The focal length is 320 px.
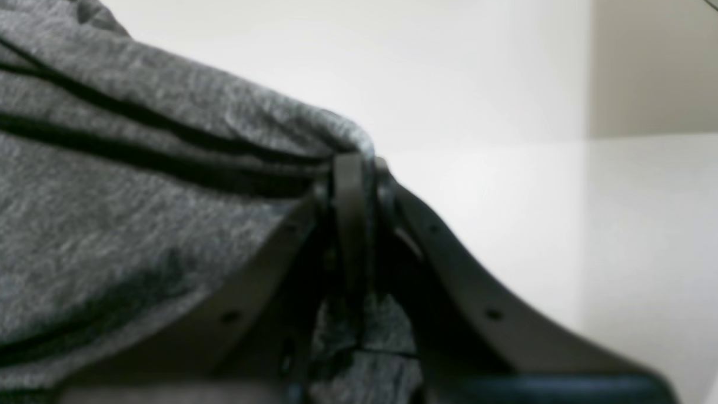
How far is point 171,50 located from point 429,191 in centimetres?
14.6

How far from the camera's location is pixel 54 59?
14.0 cm

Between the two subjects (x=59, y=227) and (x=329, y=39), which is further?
(x=329, y=39)

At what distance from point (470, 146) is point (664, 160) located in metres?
0.117

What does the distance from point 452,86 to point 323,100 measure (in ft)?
0.236

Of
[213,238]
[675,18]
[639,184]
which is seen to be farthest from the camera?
[675,18]

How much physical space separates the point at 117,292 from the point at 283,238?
8.6 centimetres

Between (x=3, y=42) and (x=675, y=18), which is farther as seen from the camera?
(x=675, y=18)

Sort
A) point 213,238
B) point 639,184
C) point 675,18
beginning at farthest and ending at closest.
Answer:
point 675,18, point 639,184, point 213,238

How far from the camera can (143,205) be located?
0.135 m

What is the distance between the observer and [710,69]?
20.8cm

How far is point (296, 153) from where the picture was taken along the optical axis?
136 millimetres

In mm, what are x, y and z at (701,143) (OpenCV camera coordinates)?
(206, -35, 186)

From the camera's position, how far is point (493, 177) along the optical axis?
6.34 inches

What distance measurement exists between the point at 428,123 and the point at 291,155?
0.075 metres

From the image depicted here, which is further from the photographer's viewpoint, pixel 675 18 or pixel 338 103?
pixel 675 18

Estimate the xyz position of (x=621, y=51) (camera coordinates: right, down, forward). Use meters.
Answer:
(0.168, -0.097, 0.202)

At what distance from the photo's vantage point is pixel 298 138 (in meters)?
0.136

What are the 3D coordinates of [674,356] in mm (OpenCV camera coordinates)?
(146, 71, 143)

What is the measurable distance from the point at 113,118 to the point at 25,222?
54 mm

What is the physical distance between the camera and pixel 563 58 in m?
0.194

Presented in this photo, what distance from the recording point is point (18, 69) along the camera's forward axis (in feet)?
0.469

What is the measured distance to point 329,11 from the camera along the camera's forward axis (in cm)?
18.3
